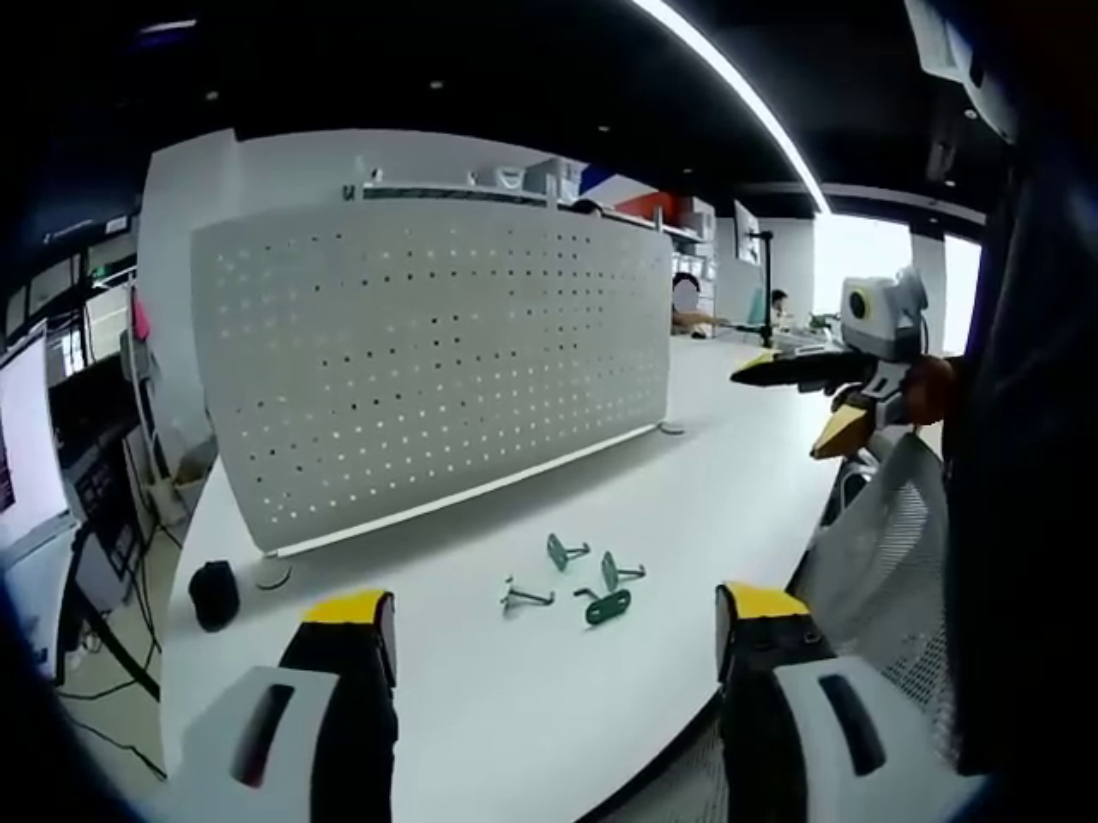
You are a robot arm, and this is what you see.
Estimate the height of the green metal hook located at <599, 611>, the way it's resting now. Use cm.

1.8

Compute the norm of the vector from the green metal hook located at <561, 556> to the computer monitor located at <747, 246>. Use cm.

227.6

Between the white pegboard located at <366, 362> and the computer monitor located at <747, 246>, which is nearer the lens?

white pegboard

